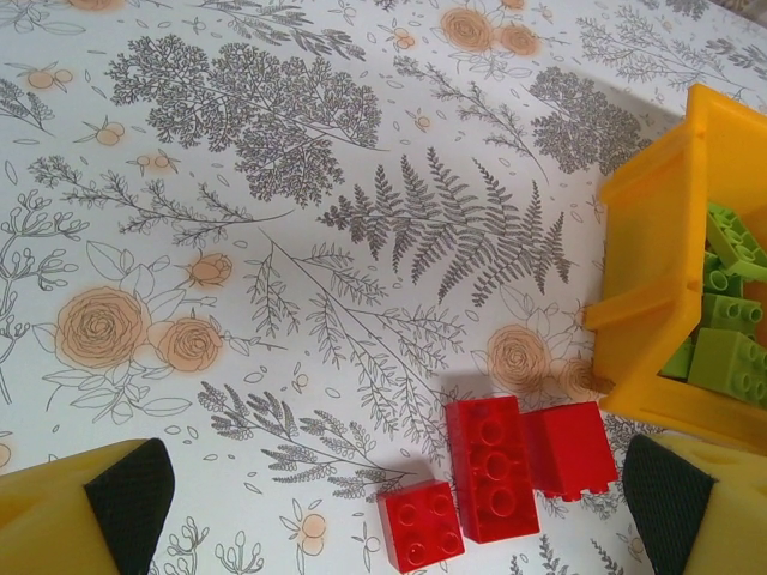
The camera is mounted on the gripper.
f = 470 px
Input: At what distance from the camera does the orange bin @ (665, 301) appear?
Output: About 22 centimeters
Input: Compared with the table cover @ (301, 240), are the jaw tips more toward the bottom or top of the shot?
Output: Bottom
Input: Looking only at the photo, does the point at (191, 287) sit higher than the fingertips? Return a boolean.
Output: True
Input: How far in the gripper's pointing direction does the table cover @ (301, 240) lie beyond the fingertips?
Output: About 17 centimeters
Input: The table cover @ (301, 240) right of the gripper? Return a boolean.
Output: False
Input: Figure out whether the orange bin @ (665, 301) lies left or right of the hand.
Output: Right
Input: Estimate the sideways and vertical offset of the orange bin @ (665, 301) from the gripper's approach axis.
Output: 13 centimeters to the right and 3 centimeters down
